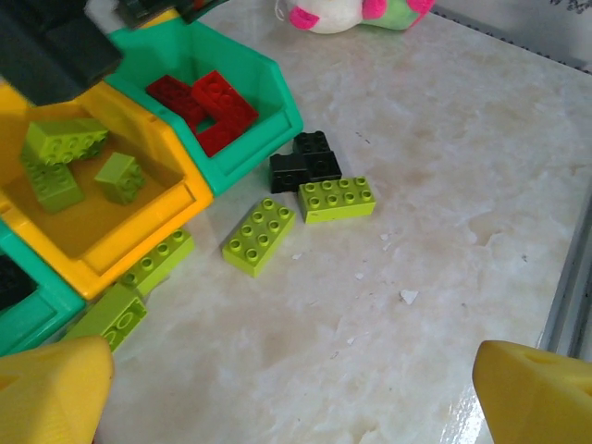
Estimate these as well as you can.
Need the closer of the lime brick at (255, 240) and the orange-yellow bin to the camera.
the orange-yellow bin
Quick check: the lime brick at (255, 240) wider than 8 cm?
no
